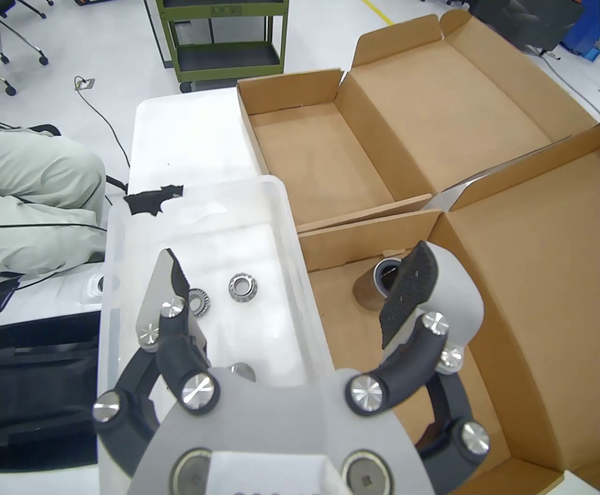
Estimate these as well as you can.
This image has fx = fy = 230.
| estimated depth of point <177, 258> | 0.319 m |
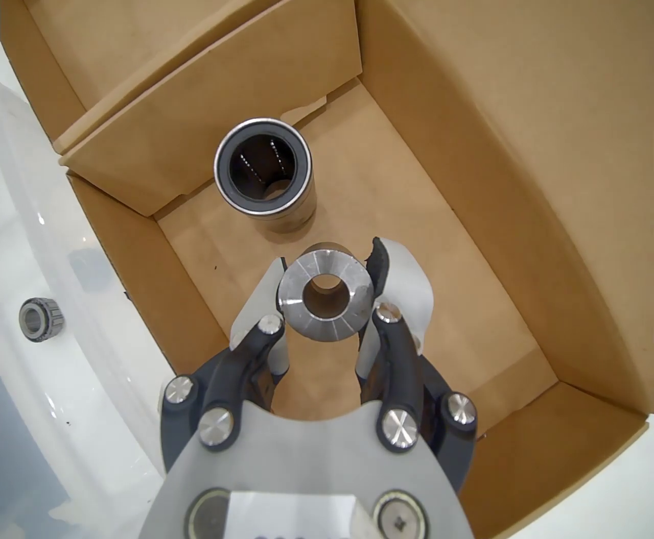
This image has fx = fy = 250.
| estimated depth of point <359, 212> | 0.186 m |
